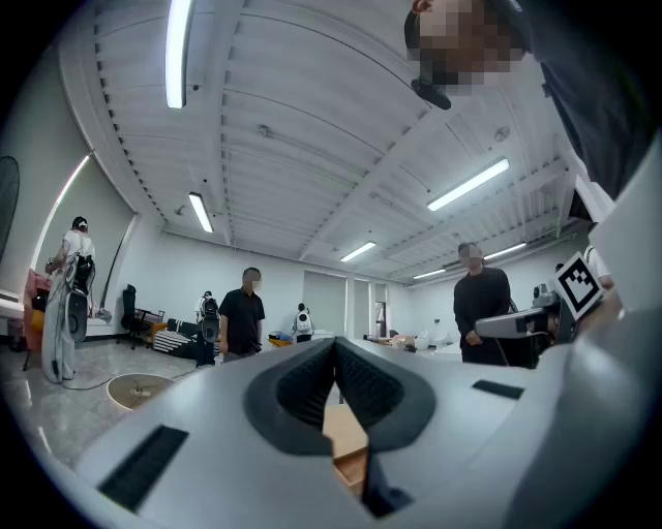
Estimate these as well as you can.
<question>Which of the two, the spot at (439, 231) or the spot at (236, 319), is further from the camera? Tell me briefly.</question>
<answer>The spot at (439, 231) is further away.</answer>
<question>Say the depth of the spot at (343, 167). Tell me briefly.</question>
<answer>It's roughly 1.72 m from the lens.</answer>
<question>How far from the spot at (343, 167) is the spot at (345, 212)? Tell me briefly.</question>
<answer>They're about 0.67 m apart.</answer>
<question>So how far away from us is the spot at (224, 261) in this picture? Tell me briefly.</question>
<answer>Roughly 3.39 m.</answer>
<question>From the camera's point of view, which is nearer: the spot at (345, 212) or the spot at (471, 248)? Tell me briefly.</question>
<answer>Closer: the spot at (471, 248)</answer>
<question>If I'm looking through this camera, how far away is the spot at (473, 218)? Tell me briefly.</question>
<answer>Looks like 2.10 m.</answer>
